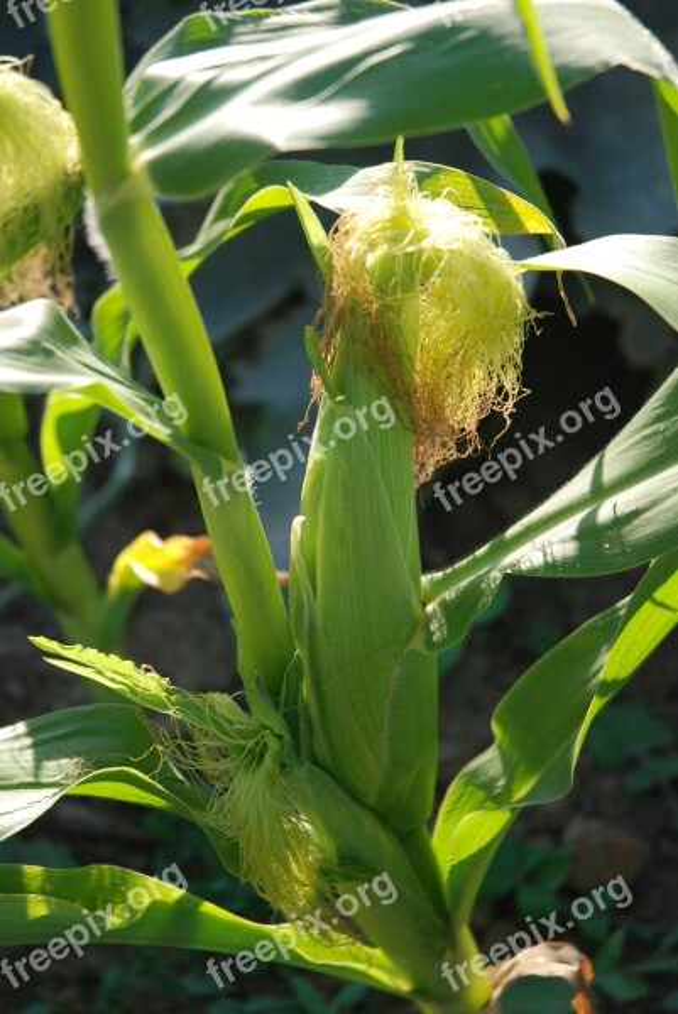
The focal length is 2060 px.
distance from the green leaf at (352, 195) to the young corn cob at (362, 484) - 11.6 cm
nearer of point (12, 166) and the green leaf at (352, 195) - the green leaf at (352, 195)
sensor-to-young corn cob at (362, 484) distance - 71.8 cm
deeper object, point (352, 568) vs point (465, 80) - point (352, 568)
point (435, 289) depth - 69.9 cm
